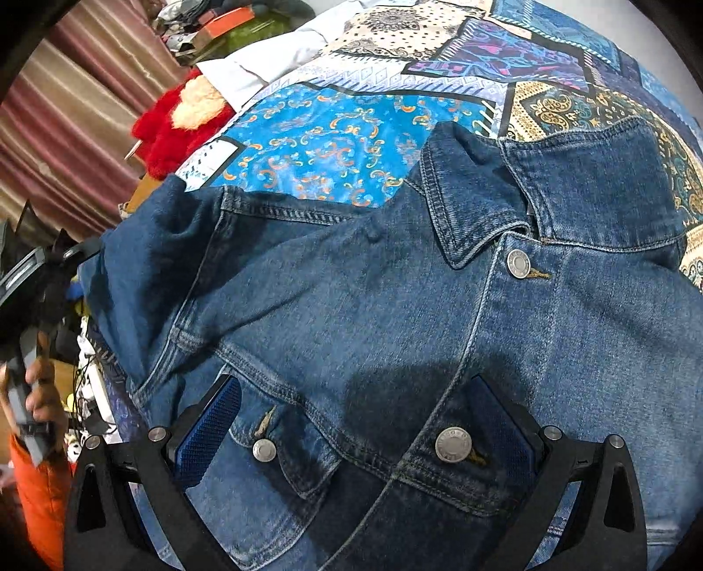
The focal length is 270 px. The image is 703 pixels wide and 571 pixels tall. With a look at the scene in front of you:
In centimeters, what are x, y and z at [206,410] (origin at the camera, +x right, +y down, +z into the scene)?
(-5.3, 4.1, 8.0)

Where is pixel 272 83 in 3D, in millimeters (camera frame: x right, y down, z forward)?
(-122, -318, 296)

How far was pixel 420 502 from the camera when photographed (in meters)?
0.090

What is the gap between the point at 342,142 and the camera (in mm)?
231

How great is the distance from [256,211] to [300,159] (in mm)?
73

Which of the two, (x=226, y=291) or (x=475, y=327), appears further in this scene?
(x=226, y=291)

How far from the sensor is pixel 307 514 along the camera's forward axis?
0.381ft

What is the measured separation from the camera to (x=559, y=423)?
85 mm

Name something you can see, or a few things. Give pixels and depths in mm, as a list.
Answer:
- patchwork-print blue bedspread (334, 136): 232 mm

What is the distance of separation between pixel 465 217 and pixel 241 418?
0.201 meters

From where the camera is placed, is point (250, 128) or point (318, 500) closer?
point (318, 500)

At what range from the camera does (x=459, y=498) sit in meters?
0.085

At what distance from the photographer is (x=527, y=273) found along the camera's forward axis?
0.410ft

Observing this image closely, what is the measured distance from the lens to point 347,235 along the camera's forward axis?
198 millimetres

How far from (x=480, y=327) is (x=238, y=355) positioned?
0.561ft

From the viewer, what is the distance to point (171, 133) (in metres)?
0.311

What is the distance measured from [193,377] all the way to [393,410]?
174mm

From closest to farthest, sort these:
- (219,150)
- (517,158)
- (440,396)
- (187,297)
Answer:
1. (440,396)
2. (517,158)
3. (187,297)
4. (219,150)
